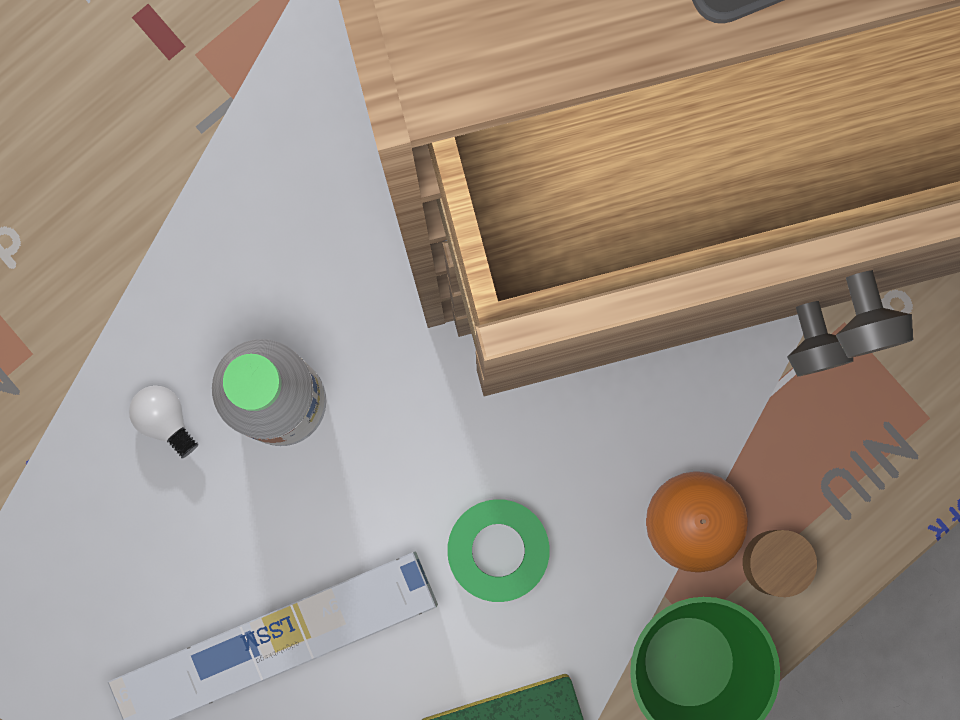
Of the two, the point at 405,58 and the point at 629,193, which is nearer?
the point at 405,58

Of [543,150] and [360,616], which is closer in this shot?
[543,150]

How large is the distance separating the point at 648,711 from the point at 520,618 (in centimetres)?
12.0

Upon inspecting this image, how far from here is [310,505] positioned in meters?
1.15

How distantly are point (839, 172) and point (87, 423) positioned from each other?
0.58m

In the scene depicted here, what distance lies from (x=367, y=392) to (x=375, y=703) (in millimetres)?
189

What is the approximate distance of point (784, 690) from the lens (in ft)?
6.56

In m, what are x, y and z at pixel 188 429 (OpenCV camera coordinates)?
(-0.179, 0.043, 1.154)

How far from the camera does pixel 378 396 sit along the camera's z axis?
1.16 meters

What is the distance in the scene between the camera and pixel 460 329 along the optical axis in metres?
1.11

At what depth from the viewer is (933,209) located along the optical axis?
63.2 centimetres

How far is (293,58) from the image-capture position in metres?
1.18

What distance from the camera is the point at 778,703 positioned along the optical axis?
199.7cm

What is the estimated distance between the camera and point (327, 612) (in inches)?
43.15

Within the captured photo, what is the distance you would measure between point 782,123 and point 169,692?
0.55 m

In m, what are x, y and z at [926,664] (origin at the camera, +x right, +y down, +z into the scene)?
(0.475, 0.324, 2.000)

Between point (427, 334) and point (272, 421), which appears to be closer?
point (272, 421)
